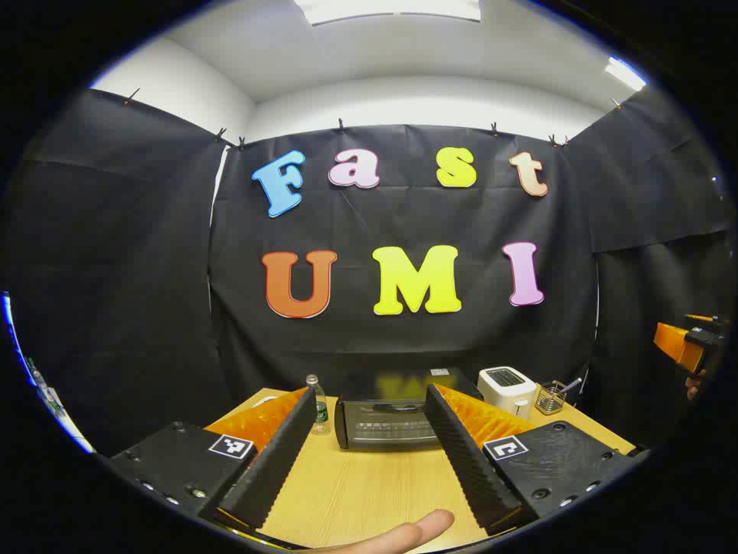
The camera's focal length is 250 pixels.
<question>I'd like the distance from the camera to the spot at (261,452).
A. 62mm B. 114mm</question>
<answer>A. 62mm</answer>
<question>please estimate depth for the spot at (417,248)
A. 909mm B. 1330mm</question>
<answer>A. 909mm</answer>
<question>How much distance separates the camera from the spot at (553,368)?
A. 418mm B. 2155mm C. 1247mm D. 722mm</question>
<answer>D. 722mm</answer>
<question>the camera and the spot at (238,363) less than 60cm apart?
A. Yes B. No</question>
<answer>B. No</answer>
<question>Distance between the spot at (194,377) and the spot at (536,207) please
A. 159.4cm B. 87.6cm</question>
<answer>A. 159.4cm</answer>
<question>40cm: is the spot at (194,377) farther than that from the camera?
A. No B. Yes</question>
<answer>B. Yes</answer>
